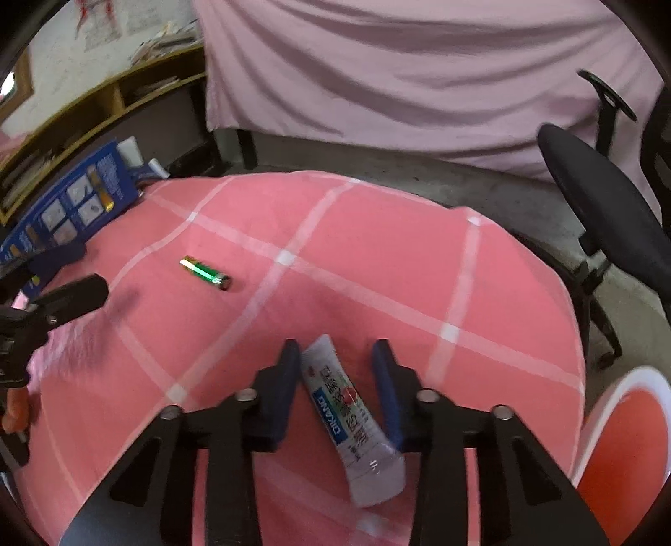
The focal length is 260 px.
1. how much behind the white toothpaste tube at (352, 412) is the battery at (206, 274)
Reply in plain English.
The battery at (206, 274) is farther by 2.2 in.
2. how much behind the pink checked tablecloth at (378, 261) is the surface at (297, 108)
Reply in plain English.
The surface at (297, 108) is farther by 24.9 in.
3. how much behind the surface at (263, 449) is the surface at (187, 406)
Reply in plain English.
The surface at (187, 406) is farther by 1.3 in.
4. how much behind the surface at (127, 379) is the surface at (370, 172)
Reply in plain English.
The surface at (370, 172) is farther by 35.6 in.
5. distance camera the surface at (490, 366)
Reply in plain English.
Approximately 4.3 in.
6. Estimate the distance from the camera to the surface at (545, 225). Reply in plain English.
29.5 in, roughly.
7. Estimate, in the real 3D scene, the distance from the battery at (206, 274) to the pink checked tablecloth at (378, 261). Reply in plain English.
Just about 4.2 in.
